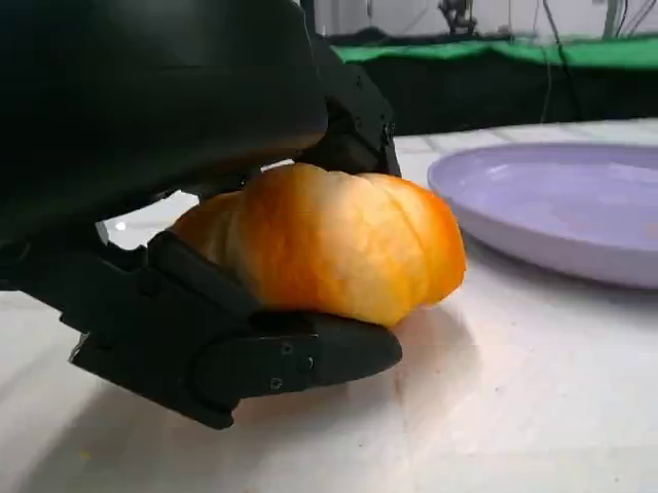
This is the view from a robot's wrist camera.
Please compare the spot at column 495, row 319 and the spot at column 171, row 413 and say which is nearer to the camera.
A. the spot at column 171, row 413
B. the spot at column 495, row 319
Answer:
A
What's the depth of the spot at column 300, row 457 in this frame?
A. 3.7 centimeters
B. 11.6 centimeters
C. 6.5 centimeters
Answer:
B
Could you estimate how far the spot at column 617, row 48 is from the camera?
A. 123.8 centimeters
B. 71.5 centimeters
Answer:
B
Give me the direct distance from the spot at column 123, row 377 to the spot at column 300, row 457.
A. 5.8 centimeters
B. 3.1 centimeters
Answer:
A
